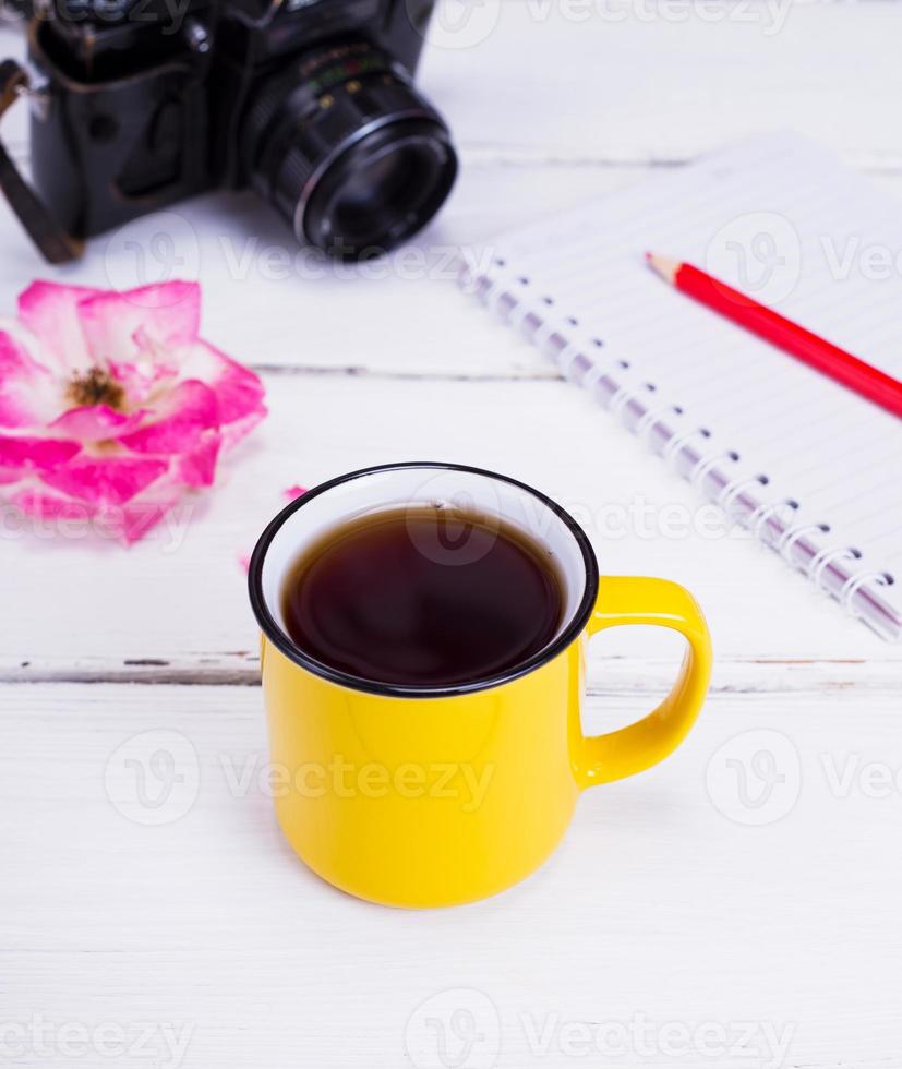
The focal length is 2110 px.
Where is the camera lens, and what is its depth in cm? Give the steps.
Location: (348, 151)
Endpoints: (278, 74), (420, 227)
Apparent size = √((420 - 278)² + (227 - 74)²) = 209 px
True size ≈ 7.3 cm
Depth = focal length × true size / apparent size = 2110 × 7.3 / 209 = 73.7 cm
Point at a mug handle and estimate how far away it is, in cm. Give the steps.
Location: (675, 705)
Endpoints: (629, 775), (666, 580)
Apparent size = √((666 - 629)² + (775 - 580)²) = 198 px
True size ≈ 4.9 cm
Depth = focal length × true size / apparent size = 2110 × 4.9 / 198 = 52.2 cm
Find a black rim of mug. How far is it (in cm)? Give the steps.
Location: (411, 689)
Endpoints: (251, 595), (594, 591)
Apparent size = √((594 - 251)² + (595 - 591)²) = 343 px
True size ≈ 7.9 cm
Depth = focal length × true size / apparent size = 2110 × 7.9 / 343 = 48.6 cm
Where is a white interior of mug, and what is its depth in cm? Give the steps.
Location: (425, 494)
Endpoints: (286, 520), (572, 531)
Apparent size = √((572 - 286)² + (531 - 520)²) = 286 px
True size ≈ 7.2 cm
Depth = focal length × true size / apparent size = 2110 × 7.2 / 286 = 53.1 cm
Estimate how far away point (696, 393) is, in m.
0.68
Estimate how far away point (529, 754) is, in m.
0.50
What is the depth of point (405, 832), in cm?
50.5
